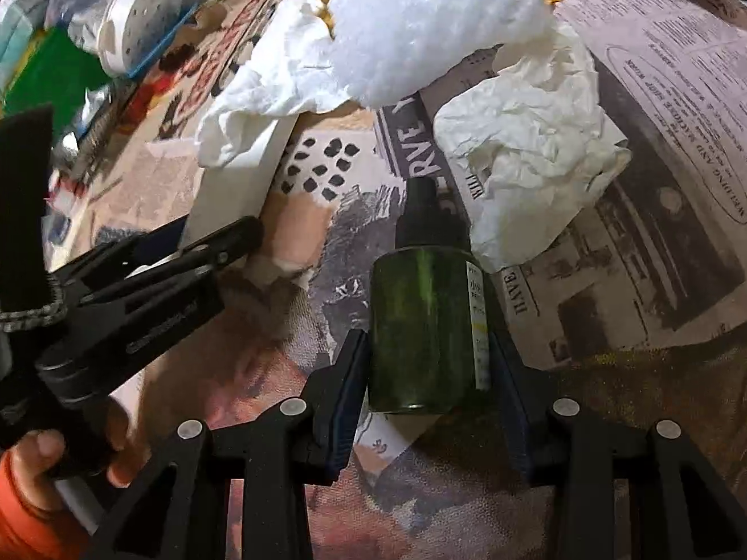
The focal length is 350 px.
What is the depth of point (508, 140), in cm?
11.9
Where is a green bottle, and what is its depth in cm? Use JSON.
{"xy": [429, 334], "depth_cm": 10.1}
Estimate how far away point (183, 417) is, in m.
0.157
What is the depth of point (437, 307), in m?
0.105
